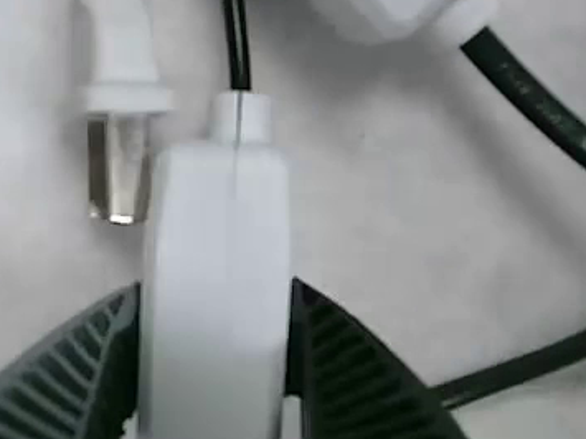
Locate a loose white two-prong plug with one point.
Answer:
[113,89]

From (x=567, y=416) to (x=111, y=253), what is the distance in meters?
0.084

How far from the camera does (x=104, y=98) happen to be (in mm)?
103

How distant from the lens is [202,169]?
101 millimetres

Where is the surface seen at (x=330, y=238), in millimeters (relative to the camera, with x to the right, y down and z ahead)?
(6, 3, 121)

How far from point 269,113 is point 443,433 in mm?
47

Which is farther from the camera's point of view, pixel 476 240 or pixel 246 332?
pixel 476 240

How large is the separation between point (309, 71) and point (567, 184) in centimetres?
4.4

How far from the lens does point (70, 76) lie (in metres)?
0.108

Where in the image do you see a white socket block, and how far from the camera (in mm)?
(212, 256), 100 mm

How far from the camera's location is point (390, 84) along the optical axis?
0.110 m

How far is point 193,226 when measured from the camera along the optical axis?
0.328 feet

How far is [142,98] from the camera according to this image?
0.343 feet

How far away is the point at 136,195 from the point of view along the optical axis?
0.113 m

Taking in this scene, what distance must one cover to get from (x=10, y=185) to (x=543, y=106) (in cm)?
7.9

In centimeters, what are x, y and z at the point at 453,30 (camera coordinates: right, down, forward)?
(2.2, -2.6, 10.5)

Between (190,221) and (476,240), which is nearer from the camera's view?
(190,221)

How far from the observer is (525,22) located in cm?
10.8
